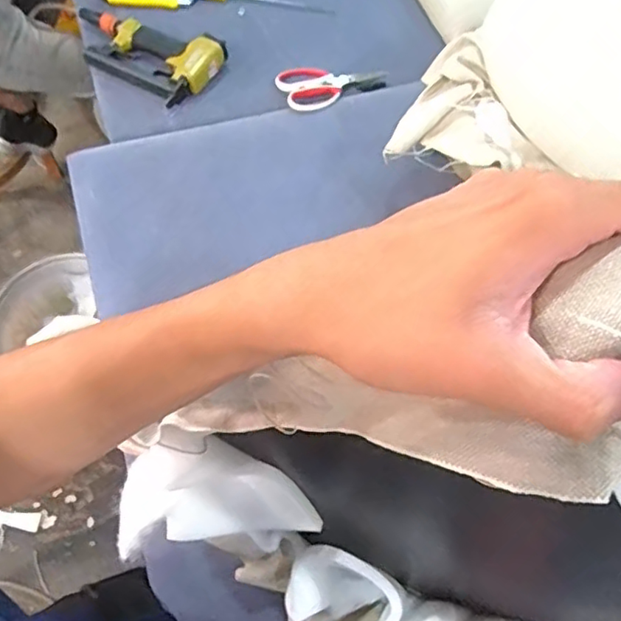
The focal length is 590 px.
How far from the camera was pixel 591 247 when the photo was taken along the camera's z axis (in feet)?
0.624

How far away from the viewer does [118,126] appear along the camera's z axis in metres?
0.907

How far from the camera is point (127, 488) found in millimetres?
447

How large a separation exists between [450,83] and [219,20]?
18.34 inches

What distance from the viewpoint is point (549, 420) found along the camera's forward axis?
164 mm

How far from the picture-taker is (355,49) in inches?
39.25

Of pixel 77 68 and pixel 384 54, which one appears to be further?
pixel 77 68

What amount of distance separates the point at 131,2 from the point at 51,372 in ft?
3.073

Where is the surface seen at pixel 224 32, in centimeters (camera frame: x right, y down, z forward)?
(-14.7, -47.5, 100.5)

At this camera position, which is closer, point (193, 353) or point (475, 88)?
point (193, 353)

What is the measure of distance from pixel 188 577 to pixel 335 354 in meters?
0.513

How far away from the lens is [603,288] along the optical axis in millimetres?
179

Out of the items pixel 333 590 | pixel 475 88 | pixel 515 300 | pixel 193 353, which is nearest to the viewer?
pixel 515 300

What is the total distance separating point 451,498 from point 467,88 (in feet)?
1.643

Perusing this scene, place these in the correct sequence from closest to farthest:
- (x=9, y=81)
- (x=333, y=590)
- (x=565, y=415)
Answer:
(x=565, y=415)
(x=333, y=590)
(x=9, y=81)

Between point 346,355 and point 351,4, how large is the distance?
3.380ft

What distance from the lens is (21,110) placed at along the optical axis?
1.416 meters

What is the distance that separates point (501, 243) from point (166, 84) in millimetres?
860

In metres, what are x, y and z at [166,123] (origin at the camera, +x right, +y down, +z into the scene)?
(-0.224, -0.291, 0.915)

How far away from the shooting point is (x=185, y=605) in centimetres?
60.9

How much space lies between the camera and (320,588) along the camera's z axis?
0.559 meters

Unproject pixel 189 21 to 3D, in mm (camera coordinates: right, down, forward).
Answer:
(-205, -490, 998)

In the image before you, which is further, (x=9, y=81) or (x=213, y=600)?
(x=9, y=81)
